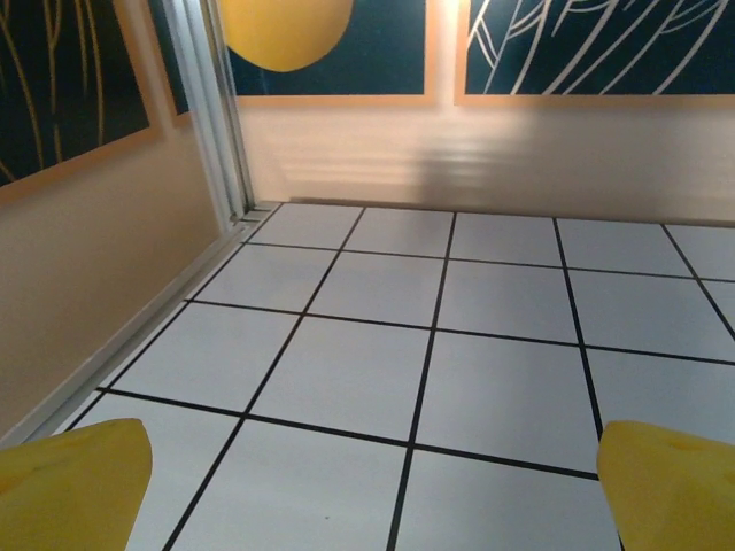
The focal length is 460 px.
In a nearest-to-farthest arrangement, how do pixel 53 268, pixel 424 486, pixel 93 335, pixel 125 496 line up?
pixel 125 496
pixel 424 486
pixel 53 268
pixel 93 335

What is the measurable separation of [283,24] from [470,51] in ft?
0.639

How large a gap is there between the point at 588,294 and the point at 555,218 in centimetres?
13.4

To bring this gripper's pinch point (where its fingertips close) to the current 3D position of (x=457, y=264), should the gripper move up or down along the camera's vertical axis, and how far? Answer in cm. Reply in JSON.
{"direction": "up", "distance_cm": 4.6}

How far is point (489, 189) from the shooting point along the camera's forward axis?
502 mm

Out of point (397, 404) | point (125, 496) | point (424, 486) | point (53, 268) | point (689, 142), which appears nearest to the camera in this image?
point (125, 496)

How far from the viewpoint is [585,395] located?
0.268 metres

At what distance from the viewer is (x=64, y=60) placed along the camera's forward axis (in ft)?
1.144

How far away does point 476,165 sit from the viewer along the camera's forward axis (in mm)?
493

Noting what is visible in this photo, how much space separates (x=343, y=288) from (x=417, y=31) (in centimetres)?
26.8

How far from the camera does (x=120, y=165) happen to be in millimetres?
407

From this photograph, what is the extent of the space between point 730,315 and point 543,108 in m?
0.248

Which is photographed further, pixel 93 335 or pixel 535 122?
pixel 535 122

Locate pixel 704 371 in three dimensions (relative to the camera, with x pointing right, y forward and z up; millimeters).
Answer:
(210, 278, -58)

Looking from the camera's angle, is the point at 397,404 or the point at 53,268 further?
the point at 53,268

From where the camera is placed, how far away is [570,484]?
221mm

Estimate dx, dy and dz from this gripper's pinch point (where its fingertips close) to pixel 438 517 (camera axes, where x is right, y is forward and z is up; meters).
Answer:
(0.033, 0.117, -0.078)

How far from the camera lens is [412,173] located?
1.687ft

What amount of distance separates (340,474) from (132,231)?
0.317 m

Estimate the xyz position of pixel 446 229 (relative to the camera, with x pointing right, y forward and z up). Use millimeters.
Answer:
(81, 455, 49)

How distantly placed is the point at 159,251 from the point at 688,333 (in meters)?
0.462

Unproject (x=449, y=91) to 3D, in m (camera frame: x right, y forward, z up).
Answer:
(0.086, 0.463, 0.191)

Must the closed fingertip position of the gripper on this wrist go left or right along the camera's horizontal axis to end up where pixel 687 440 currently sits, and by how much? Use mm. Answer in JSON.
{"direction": "right", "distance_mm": 56}

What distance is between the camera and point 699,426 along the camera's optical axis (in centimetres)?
24.5

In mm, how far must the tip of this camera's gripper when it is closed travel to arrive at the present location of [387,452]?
160

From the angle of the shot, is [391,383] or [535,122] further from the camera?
[535,122]

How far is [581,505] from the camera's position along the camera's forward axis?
0.212m
